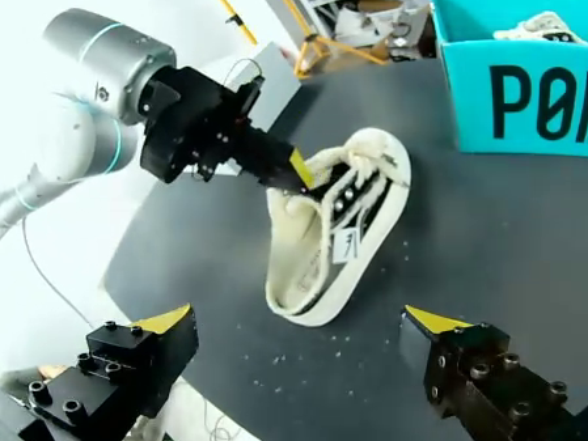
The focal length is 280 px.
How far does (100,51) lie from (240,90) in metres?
0.156

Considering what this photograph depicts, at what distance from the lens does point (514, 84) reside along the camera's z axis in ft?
0.615

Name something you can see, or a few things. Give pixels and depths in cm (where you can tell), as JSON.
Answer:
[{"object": "teal shoebox", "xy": [574, 101]}, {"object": "shoe", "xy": [331, 238], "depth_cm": 26.8}]

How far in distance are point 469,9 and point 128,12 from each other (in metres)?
1.809

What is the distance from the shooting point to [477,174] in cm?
27.8

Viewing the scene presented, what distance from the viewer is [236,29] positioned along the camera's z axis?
1.711 metres

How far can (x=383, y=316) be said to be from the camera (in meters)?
0.258

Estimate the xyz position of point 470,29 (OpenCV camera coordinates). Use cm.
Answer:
(32.2, -35.1, 33.9)

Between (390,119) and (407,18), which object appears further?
(407,18)

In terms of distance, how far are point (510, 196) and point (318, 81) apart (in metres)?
0.493

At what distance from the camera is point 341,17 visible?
1.987 meters

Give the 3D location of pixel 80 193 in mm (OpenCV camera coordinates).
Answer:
(-1136, -140, 1149)

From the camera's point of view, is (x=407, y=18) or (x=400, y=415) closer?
(x=400, y=415)

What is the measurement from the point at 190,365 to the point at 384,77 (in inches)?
23.91

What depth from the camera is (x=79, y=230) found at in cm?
117.0

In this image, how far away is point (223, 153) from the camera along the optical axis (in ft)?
0.856

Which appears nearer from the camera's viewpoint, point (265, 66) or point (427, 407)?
point (427, 407)

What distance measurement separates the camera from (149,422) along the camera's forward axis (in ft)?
3.837
